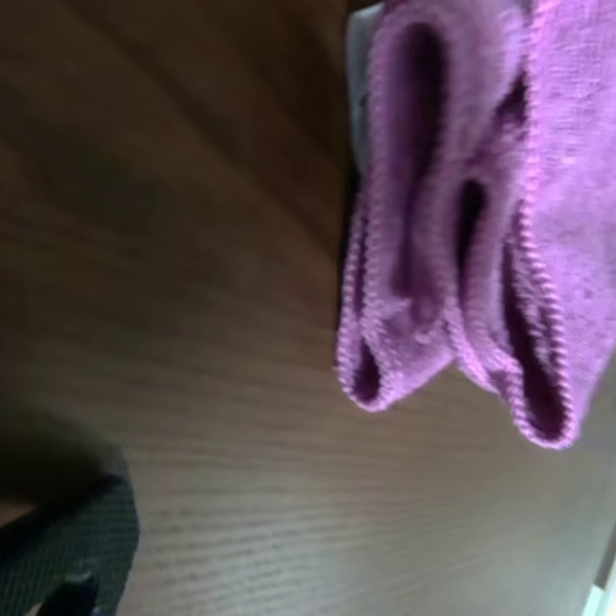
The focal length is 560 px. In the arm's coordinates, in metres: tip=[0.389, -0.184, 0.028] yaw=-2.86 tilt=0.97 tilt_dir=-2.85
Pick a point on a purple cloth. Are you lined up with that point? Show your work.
Purple cloth: pixel (524, 101)
Going straight down, the gripper lands at: (228, 425)
Offset right in the picture ≈ 0.053 m
Offset up in the picture ≈ 0.062 m
Picture right, in the arm's axes = (cos(yaw), sin(yaw)) = (cos(-2.86), sin(-2.86)) = (-0.961, -0.278)
Picture up, in the arm's axes = (-sin(yaw), cos(yaw)) = (0.278, -0.961)
Move = offset right · picture right + offset up · picture up = 0.053 · (-0.961, -0.278) + 0.062 · (0.278, -0.961) = (-0.034, -0.074) m
Goal = tip + move = (0.389, -0.184) + (-0.034, -0.074) = (0.355, -0.258) m
Length of the move = √((-0.034)² + (-0.074)²) = 0.081 m
Lined up (within 0.02 m)? 0.081 ≥ 0.02, so no
